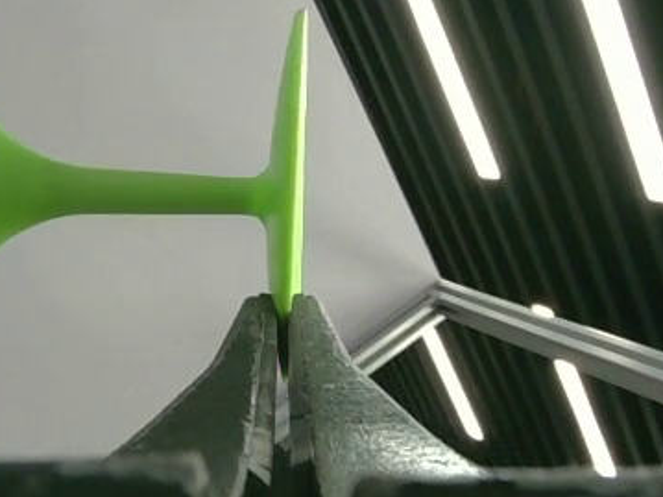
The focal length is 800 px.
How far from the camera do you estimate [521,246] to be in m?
3.031

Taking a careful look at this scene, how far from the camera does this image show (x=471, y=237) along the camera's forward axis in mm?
3293

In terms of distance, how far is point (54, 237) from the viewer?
2.539ft

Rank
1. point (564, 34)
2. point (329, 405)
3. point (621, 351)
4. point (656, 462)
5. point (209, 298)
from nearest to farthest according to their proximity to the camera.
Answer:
point (329, 405)
point (621, 351)
point (209, 298)
point (564, 34)
point (656, 462)

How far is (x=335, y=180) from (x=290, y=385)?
80.2 cm

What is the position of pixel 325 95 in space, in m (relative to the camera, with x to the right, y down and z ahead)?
(-0.007, -0.170, 0.876)

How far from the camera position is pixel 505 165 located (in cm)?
283.7

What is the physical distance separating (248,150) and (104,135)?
154mm

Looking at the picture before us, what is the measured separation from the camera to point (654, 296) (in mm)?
2568

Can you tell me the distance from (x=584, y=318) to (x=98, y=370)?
7.896ft

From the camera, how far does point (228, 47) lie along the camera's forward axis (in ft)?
2.685

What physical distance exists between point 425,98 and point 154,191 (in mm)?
2915

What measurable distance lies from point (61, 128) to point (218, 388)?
717mm

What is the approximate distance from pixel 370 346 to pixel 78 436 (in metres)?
0.335

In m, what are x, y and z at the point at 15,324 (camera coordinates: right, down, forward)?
(-0.310, 0.073, 0.771)

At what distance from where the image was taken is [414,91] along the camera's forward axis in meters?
3.010

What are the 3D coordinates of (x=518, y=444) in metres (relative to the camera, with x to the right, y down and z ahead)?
(0.911, 0.958, 4.018)

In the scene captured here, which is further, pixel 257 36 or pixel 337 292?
pixel 337 292

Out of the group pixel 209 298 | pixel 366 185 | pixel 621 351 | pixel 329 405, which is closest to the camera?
pixel 329 405

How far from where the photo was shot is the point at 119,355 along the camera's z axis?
32.59 inches

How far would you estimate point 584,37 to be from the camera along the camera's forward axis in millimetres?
2216

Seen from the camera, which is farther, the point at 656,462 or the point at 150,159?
the point at 656,462
